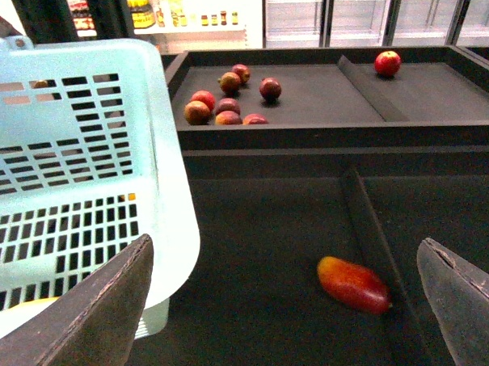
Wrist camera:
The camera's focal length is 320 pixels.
Q1. Keeping the basket at (82, 181) where it is, which way must the red-orange long fruit at (352, 283) be moved to reach it, right or left?
(A) right (B) left
A1. B

Q2. Should the red-orange long fruit at (352, 283) go down or up in the frame in order to reach the basket at (82, 181)?
(A) up (B) down
A2. A

